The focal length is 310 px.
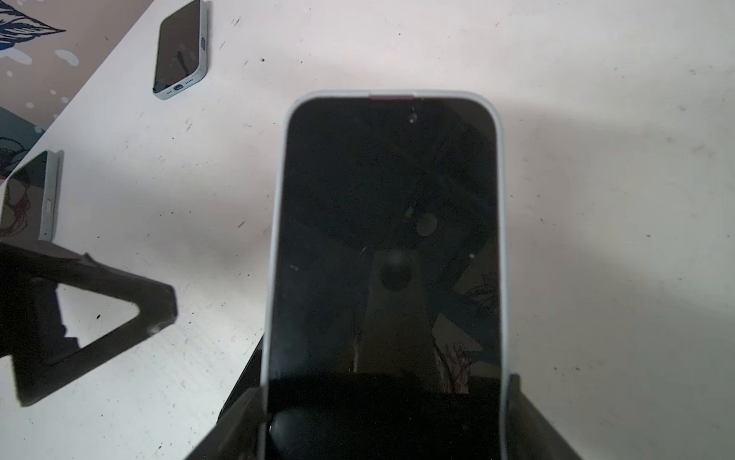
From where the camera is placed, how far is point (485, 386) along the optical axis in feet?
0.286

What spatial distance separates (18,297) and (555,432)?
0.207 metres

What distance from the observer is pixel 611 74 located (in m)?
0.210

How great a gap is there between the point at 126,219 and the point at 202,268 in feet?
0.427

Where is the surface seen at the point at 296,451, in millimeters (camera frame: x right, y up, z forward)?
(-20, -58, 90)

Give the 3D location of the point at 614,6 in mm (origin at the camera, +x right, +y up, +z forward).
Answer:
(192, 162, 228)

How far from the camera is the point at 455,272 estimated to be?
0.306 ft

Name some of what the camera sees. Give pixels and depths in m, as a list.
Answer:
- light blue phone case [502, 241]: 0.094 m
- dark-screened phone [387, 241]: 0.097 m

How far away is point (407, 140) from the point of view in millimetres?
102

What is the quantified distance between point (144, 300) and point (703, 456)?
25.7 centimetres

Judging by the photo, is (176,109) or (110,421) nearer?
(110,421)

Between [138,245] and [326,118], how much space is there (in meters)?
0.305

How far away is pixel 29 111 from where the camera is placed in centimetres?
51.0

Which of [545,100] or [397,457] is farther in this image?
[545,100]

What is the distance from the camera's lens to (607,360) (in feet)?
0.520

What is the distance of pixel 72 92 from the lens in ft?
1.761

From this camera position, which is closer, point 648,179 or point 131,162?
point 648,179

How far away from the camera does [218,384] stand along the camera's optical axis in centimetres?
23.5
